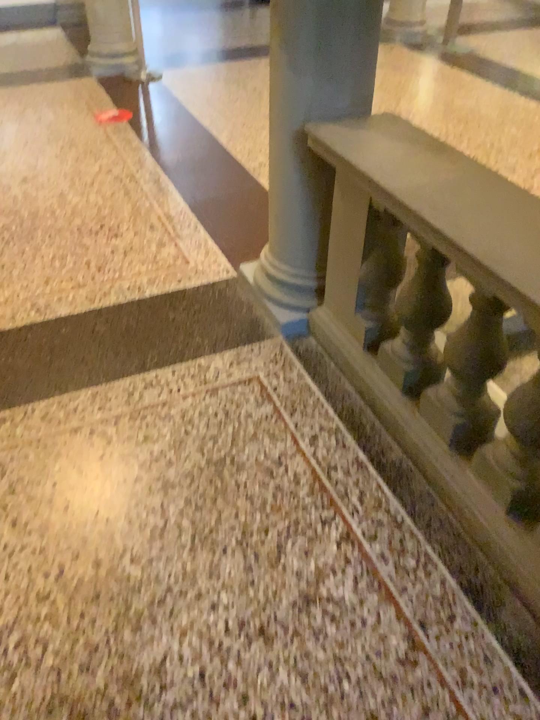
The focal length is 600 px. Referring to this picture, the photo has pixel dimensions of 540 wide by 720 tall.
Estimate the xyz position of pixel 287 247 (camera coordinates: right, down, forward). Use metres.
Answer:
(0.08, -0.44, 2.52)

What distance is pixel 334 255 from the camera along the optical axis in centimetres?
222

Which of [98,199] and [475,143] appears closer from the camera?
[98,199]

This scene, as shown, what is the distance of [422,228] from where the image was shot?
1.55m

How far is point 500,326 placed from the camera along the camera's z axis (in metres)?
1.65

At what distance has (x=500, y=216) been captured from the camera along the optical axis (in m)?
1.57

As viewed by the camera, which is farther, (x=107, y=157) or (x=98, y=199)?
(x=107, y=157)

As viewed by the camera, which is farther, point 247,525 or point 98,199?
point 98,199

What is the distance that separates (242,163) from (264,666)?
10.5 ft

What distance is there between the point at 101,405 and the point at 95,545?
610 millimetres

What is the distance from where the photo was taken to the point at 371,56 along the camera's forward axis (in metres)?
2.14

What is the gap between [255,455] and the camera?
2100 millimetres

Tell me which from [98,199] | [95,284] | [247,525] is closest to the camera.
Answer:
[247,525]

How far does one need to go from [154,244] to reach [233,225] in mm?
474

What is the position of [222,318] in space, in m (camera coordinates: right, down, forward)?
(-0.21, -0.16, 2.70)

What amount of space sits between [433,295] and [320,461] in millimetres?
679

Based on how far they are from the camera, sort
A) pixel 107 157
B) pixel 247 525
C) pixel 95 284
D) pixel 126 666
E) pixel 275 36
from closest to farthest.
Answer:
pixel 126 666 → pixel 247 525 → pixel 275 36 → pixel 95 284 → pixel 107 157

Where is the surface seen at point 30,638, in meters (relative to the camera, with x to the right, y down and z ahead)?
(-0.64, 0.77, 1.62)

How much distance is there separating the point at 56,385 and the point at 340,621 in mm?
1401

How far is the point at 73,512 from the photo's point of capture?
6.31 ft

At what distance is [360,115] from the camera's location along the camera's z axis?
216 centimetres

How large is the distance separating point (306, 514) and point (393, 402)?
505 millimetres

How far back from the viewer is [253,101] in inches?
191
